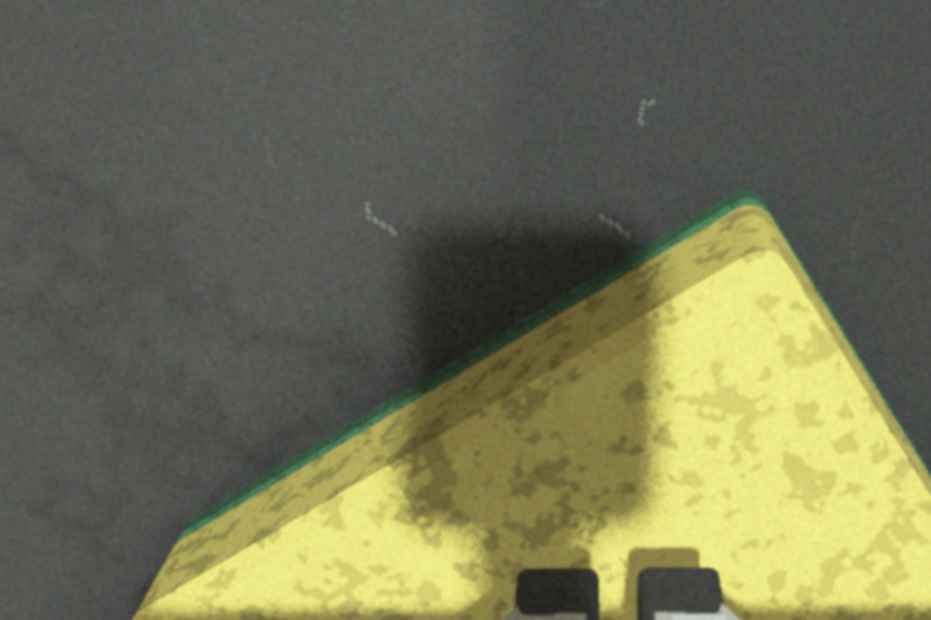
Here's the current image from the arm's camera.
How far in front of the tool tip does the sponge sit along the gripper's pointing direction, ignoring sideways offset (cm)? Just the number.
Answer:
1.8
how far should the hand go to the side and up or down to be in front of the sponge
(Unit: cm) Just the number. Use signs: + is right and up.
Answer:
[-0.2, 0.9]
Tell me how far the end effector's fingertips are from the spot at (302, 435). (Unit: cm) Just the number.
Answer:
6.6
